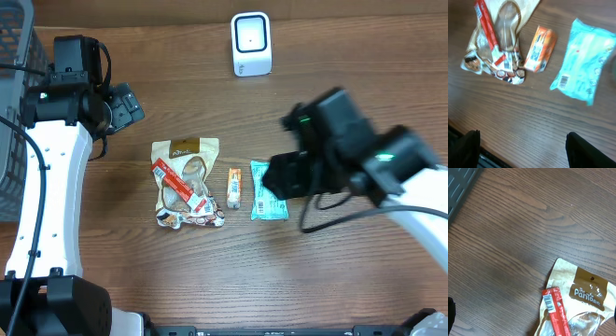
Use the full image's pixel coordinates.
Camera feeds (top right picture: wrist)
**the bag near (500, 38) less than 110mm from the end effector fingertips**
No

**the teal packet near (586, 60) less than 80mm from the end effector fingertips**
No

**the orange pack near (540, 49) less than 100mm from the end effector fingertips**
No

